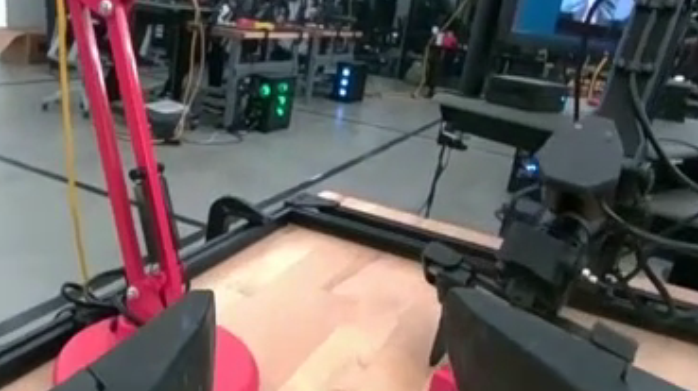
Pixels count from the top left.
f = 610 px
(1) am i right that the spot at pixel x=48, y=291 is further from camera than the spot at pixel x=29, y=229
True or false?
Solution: false
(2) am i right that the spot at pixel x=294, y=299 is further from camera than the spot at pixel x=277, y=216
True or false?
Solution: false
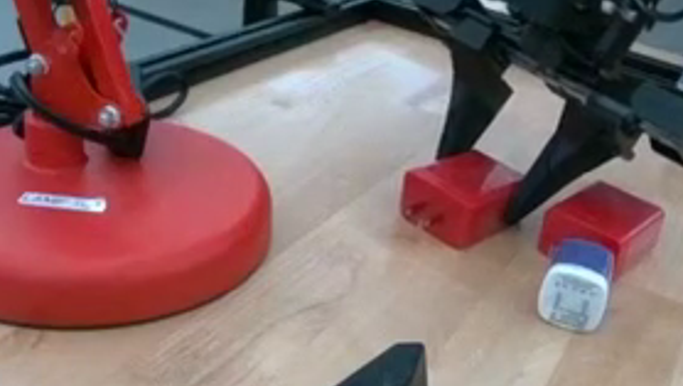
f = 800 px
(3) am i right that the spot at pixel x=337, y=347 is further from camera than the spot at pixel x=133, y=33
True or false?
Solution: false
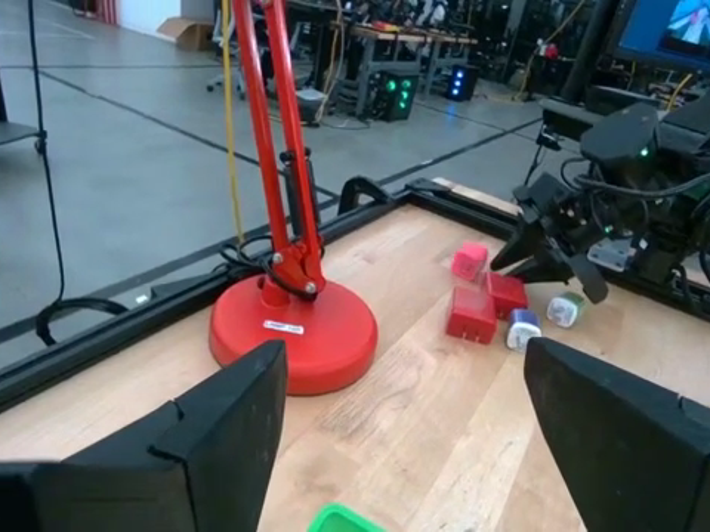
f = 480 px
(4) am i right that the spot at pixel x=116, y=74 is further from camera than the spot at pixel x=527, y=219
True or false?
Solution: true
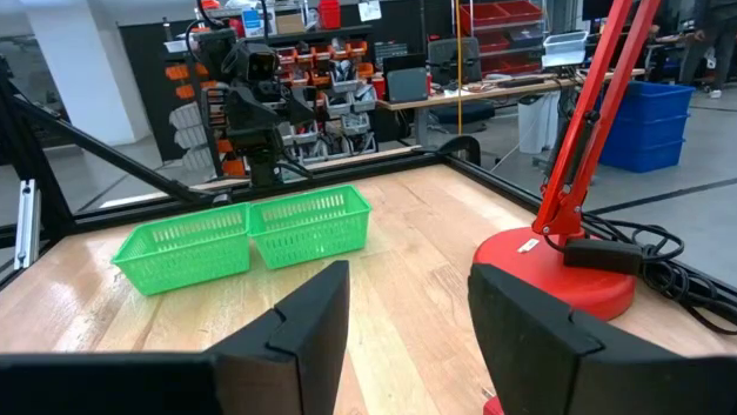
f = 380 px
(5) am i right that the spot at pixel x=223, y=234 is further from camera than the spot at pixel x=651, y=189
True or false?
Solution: false
